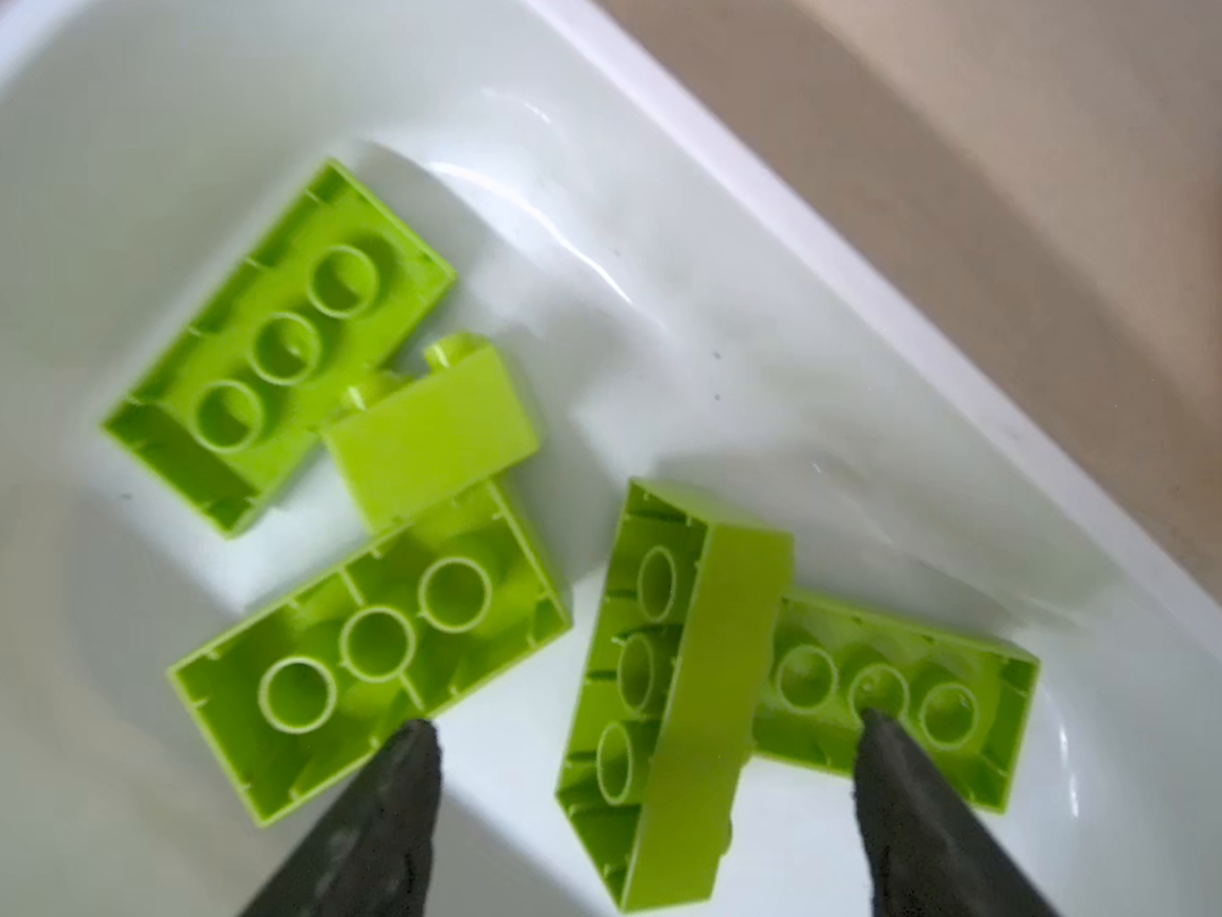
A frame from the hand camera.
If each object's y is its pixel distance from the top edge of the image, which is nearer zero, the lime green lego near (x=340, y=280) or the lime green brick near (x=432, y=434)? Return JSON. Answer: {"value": "the lime green lego"}
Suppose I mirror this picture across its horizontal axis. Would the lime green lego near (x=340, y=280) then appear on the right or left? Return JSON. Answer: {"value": "left"}
